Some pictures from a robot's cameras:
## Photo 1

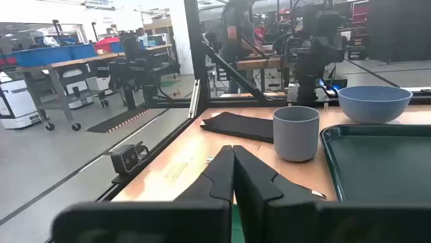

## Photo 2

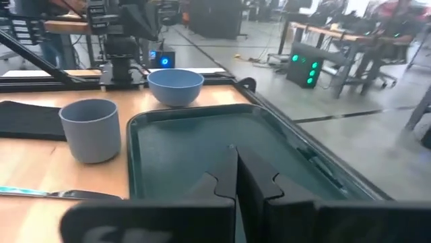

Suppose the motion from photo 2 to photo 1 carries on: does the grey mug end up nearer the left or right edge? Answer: Right
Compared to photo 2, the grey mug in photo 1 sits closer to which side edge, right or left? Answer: Right
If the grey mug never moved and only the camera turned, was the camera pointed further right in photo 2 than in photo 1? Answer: Yes
